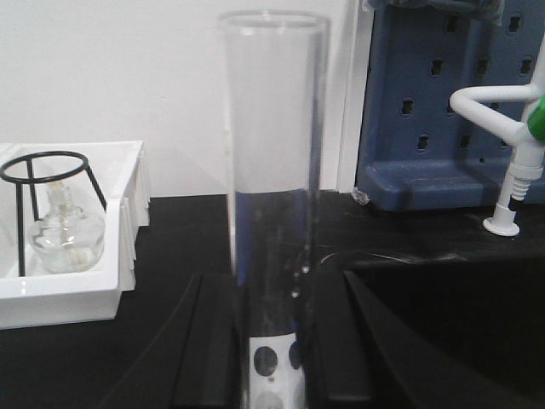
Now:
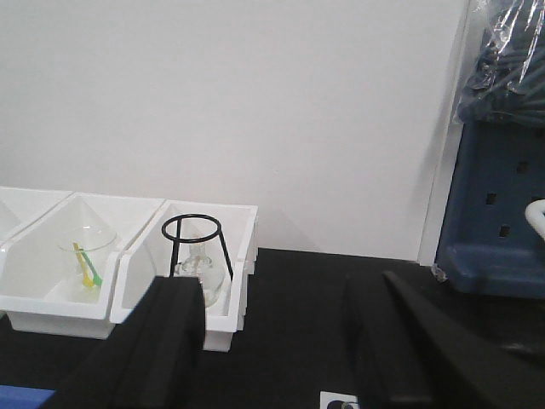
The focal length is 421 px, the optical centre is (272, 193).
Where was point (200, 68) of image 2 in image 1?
out of view
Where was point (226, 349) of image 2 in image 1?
[111, 316]
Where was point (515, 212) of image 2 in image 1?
[433, 119]
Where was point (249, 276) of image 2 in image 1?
[141, 227]
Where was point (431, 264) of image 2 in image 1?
[351, 189]
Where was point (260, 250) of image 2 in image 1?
[155, 199]
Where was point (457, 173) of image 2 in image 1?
[370, 80]
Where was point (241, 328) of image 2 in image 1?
[131, 287]
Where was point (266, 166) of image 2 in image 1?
[149, 92]
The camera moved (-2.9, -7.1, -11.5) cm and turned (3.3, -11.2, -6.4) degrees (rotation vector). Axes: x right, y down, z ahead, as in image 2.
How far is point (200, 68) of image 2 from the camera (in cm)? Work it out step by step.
In image 1: out of view, so can't triangulate
Depth ≈ 67.5 cm
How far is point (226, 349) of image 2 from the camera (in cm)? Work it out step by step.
In image 1: (111, 316)
Lens distortion: small
Without the rotation = (111, 316) rotated by (-3.3, 11.2, 6.4) degrees = (185, 321)
Parallax in x = 185 - 226 = -41 px
Pixels from centre = 185 - 272 = -87 px
Depth = (focal length * move right - pixels from centre * move ahead) / parallax = (421 * (-2.9) - (-87) * (-11.5)) / (-41) = (-1220.9 - 1000.5) / (-41) = -2221.4 / (-41) = 54.2 cm
